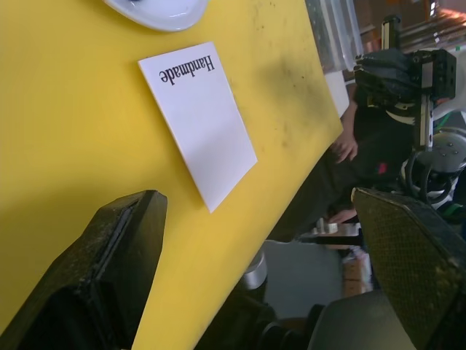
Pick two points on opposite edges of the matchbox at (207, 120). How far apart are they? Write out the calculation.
Physical size ≈ 8.6 cm
Edge pixels: (174, 51), (237, 183)
Size in the image = √((237 - 174)² + (183 - 51)²) = 146 px
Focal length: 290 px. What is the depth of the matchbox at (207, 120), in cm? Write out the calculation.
Depth = focal length × physical size / size in the image = 290 × 8.6 / 146 = 17.1 cm
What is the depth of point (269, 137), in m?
0.249
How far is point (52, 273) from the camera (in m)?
0.060
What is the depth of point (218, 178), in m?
0.174
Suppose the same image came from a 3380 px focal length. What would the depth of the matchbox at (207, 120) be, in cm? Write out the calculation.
Depth = focal length × physical size / size in the image = 3380 × 8.6 / 146 = 199.1 cm
